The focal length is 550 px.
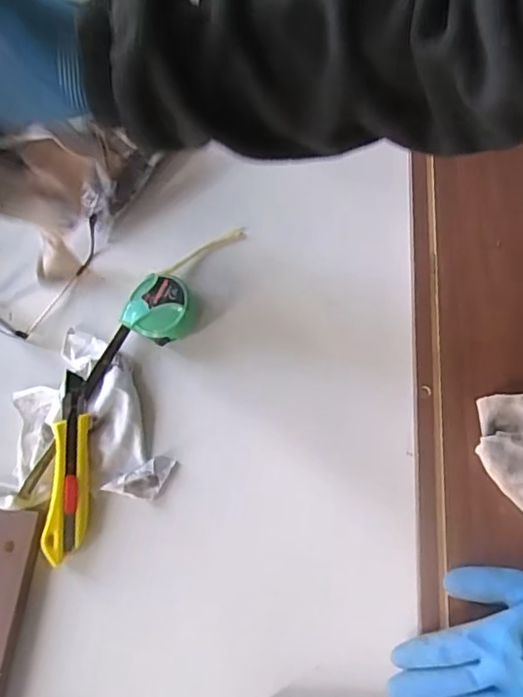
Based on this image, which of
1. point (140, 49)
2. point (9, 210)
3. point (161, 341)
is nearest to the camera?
point (140, 49)

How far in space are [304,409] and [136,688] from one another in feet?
0.948

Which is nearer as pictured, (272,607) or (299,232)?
(272,607)

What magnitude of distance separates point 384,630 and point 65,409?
1.158ft

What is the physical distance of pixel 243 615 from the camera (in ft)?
1.705

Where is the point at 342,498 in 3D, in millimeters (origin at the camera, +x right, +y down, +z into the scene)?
(79, 143, 527)

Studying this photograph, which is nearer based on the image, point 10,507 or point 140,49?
point 140,49

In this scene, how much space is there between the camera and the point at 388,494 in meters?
0.516

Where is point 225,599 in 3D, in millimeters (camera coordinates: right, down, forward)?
(-31, 230, 525)

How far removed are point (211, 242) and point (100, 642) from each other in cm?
39.3

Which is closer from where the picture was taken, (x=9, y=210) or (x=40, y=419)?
(x=9, y=210)

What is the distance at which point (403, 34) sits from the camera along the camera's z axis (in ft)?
0.955

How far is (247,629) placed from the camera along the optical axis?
0.517 m

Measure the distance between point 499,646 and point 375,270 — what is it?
0.339m

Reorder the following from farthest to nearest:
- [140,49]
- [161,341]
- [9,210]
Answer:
[161,341] > [9,210] > [140,49]

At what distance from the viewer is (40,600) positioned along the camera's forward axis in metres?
0.547

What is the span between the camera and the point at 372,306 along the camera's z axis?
1.759ft

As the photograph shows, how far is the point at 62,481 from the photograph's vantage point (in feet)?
1.782

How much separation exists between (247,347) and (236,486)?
0.136 metres

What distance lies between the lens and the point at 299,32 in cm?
29.1

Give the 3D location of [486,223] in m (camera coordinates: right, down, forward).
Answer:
(0.227, -0.126, 0.530)

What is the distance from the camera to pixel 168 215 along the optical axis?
23.82 inches

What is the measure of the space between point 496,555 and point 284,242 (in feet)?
1.194
